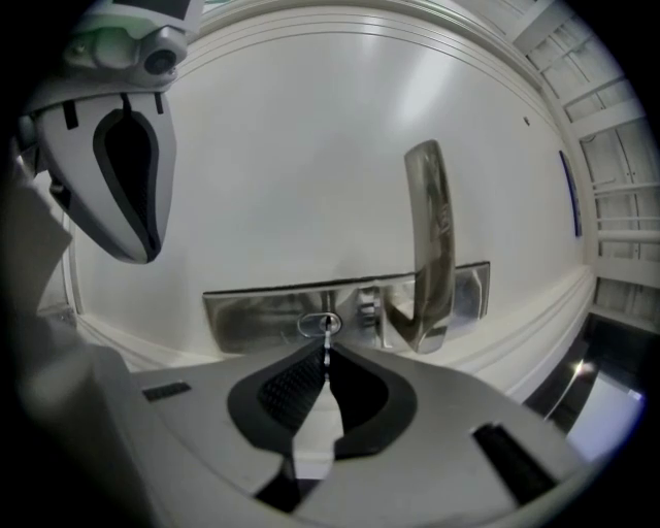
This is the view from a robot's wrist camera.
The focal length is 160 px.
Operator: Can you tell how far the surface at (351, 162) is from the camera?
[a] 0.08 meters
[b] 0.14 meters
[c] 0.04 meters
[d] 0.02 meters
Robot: b
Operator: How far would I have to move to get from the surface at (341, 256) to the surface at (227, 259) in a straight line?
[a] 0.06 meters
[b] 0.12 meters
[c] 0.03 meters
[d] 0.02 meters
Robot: b
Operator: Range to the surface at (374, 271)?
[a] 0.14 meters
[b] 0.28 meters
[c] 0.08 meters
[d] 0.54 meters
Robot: a
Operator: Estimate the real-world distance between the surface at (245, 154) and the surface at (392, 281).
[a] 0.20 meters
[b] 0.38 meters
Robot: a
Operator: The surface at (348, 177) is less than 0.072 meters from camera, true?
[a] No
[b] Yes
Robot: a
